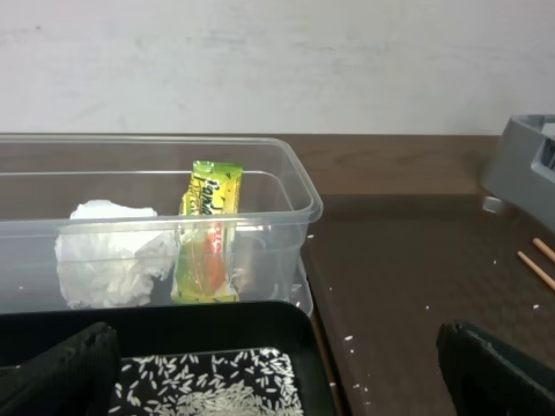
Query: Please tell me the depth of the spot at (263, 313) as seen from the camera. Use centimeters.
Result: 26.3 cm
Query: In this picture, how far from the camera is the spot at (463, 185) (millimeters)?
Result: 534 mm
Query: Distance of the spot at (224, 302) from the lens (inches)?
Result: 11.0 in
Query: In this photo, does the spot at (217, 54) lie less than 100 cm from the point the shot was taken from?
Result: yes
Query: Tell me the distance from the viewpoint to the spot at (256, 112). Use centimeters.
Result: 58.9 cm
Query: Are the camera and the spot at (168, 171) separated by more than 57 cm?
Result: no
